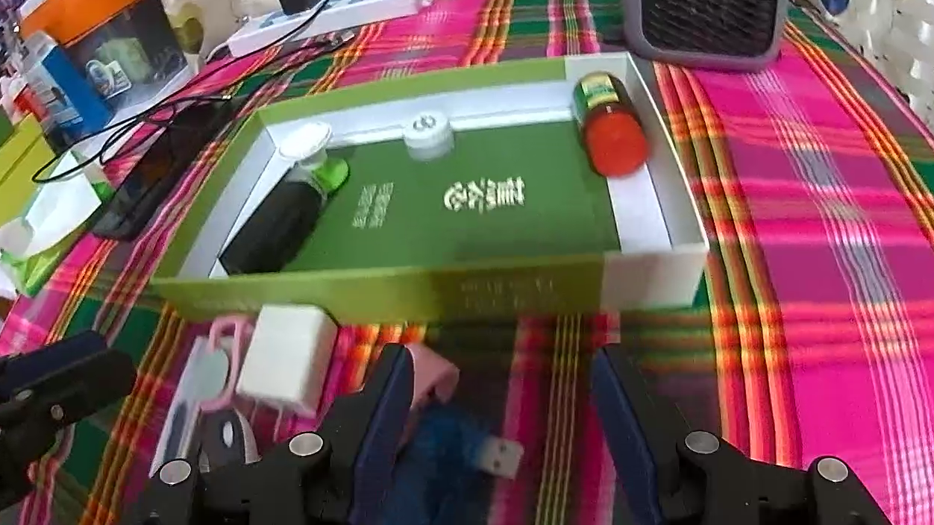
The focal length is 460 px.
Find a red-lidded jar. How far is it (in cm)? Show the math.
Pixel: (611, 115)
Edges: (580, 134), (638, 115)
Size in pixels = sqrt((638 - 580)^2 + (134 - 115)^2) = 61 px
True size ≈ 3.0 cm
Distance from the camera = focal length * true size / size in pixels = 460 * 3.0 / 61 = 22.6 cm
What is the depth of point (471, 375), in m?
0.164
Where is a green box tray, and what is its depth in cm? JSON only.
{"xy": [383, 291], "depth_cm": 16.4}
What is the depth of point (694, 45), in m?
0.268
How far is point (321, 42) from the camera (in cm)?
43.1
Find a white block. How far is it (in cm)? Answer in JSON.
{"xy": [286, 358], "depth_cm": 15.7}
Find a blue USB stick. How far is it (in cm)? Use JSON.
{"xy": [450, 462], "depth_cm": 13.0}
